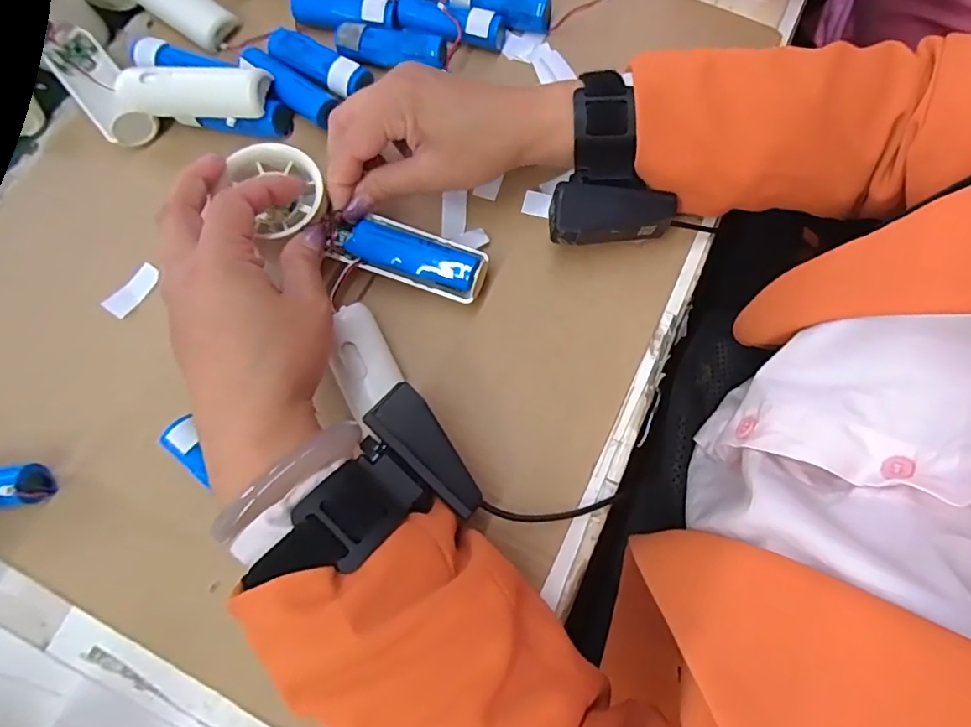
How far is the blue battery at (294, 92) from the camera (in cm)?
36.3
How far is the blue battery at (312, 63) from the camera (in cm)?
36.7
